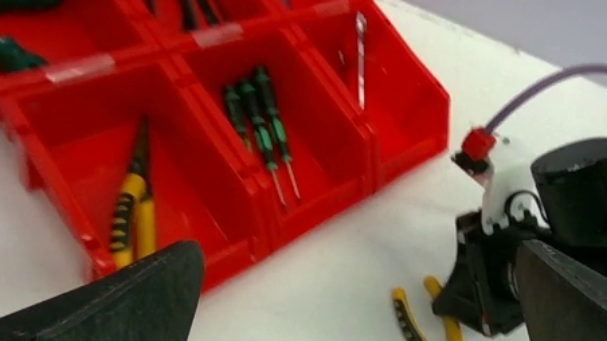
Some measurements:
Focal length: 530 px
How far away does the silver wrench located at (360,58) sit from the point where this was shot (inches)? Return JSON.
=> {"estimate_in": 21.7}
